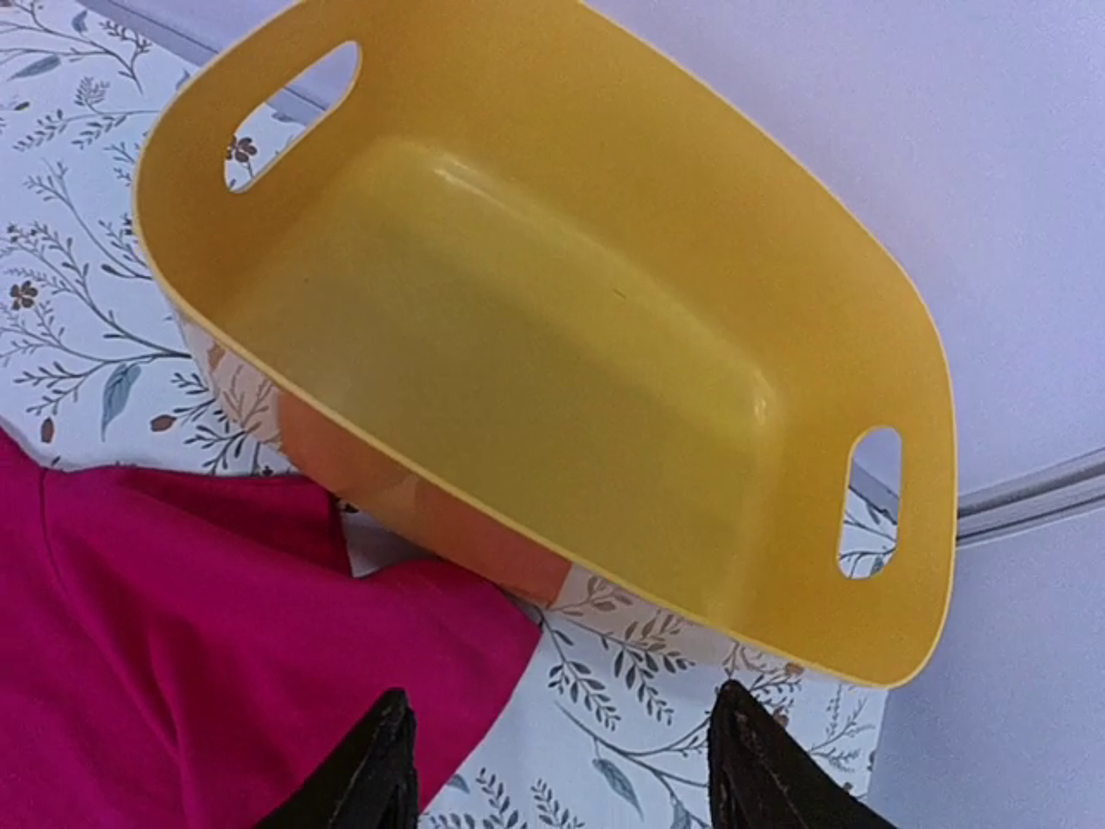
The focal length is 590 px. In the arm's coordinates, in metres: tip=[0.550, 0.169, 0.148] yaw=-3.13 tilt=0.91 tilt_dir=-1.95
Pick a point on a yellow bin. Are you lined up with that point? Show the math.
Yellow bin: pixel (561, 320)
Spot straight below the gripper: (413, 671)
Error right in the image: about 0.065 m
Error up in the image: about 0.160 m
Image right, in the arm's axes = (cos(yaw), sin(yaw)) = (cos(-3.13), sin(-3.13)) = (-1.000, -0.012)
Image up, in the arm's axes = (-sin(yaw), cos(yaw)) = (0.012, -1.000)
Move = error right * image right + error up * image up = 0.065 * (-1.000, -0.012) + 0.160 * (0.012, -1.000) = (-0.063, -0.161) m
New position = tip + move = (0.550, 0.169) + (-0.063, -0.161) = (0.487, 0.008) m
Length of the move = sqrt((-0.063)^2 + (-0.161)^2) = 0.173 m
Lined up (within 0.02 m)? 0.173 >= 0.02, so no
